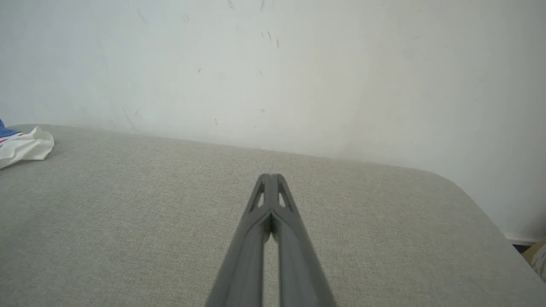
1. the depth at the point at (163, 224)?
25.1 cm
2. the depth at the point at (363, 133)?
51.0 cm
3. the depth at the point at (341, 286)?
20.6 cm
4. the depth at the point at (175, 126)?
58.6 cm
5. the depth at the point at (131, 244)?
22.8 cm
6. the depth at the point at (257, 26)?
41.4 cm
